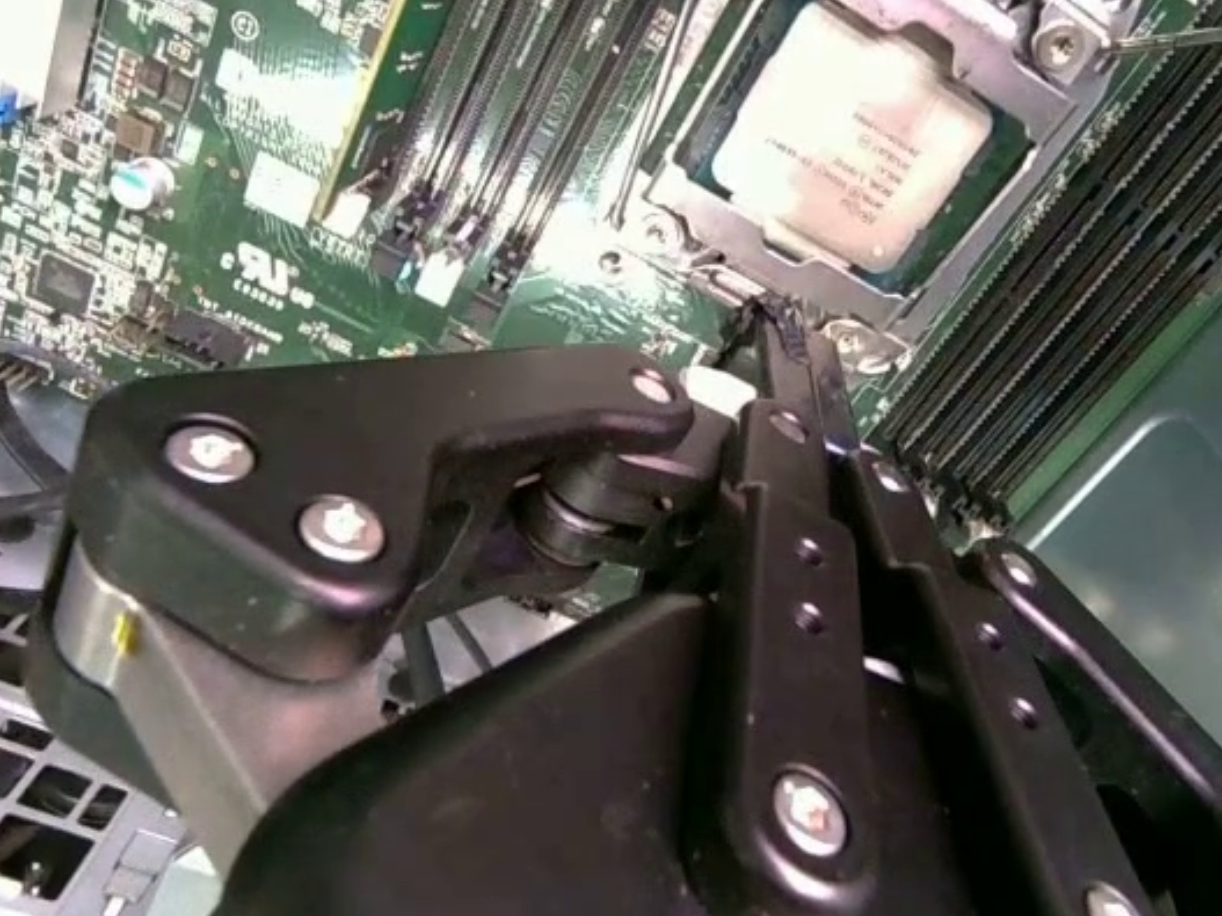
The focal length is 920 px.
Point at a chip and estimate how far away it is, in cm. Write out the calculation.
Pixel: (847, 147)
Endpoints: (783, 247), (912, 46)
Apparent span = √((912 - 783)² + (247 - 46)²) = 239 px
Real span ≈ 4.5 cm
Depth = focal length × real span / apparent span = 920 × 4.5 / 239 = 17.3 cm
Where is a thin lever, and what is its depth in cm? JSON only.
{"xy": [1193, 40], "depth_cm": 15.2}
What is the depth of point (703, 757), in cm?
7.1
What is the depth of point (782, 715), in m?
0.07
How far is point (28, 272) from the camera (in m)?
0.20
